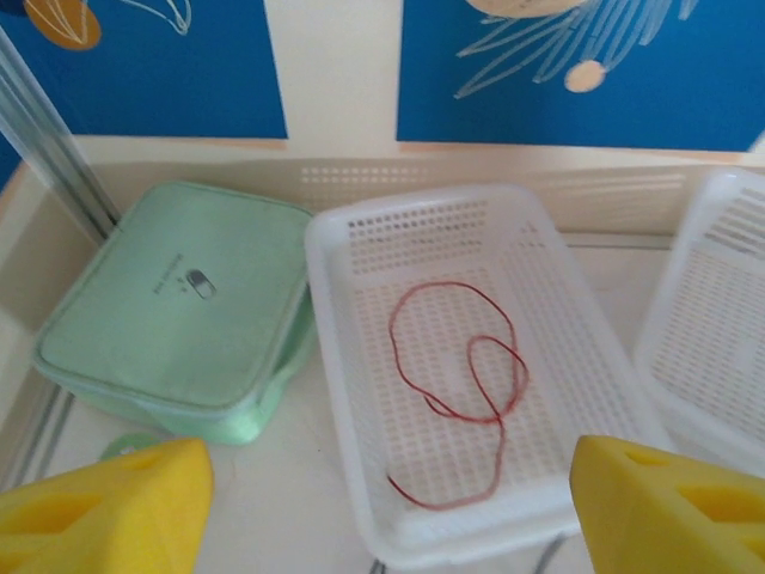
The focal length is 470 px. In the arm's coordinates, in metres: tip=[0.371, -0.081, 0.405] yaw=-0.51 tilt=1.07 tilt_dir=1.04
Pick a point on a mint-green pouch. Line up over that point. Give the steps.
Mint-green pouch: pixel (181, 311)
Going straight down, the gripper lands: below the picture
Error right in the picture ≈ -0.193 m
Error up in the picture ≈ 0.222 m
Picture right, in the arm's axes = (cos(yaw), sin(yaw)) = (cos(-0.51), sin(-0.51)) = (0.873, -0.488)
Picture up, in the arm's axes = (-sin(yaw), cos(yaw)) = (0.488, 0.873)
Move = error right × picture right + error up × picture up = -0.193 × (0.873, -0.488) + 0.222 × (0.488, 0.873) = (-0.060, 0.288) m
Goal = tip + move = (0.371, -0.081) + (-0.060, 0.288) = (0.311, 0.207) m
Length of the move = √((-0.060)² + 0.288²) = 0.294 m
Lined up before moving (within 0.02 m)? 0.294 ≥ 0.02, so no
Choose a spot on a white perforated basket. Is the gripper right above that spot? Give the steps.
White perforated basket: pixel (348, 360)
Going straight down, the gripper lands: below the picture
Error right in the picture ≈ -0.030 m
Error up in the picture ≈ 0.180 m
Picture right, in the arm's axes = (cos(yaw), sin(yaw)) = (cos(-0.51), sin(-0.51)) = (0.873, -0.488)
Picture up, in the arm's axes = (-sin(yaw), cos(yaw)) = (0.488, 0.873)
Move = error right × picture right + error up × picture up = -0.030 × (0.873, -0.488) + 0.180 × (0.488, 0.873) = (0.062, 0.172) m
Goal = tip + move = (0.371, -0.081) + (0.062, 0.172) = (0.433, 0.091) m
Length of the move = √(0.062² + 0.172²) = 0.183 m
Lined up (within 0.02 m)? 0.183 ≥ 0.02, so no
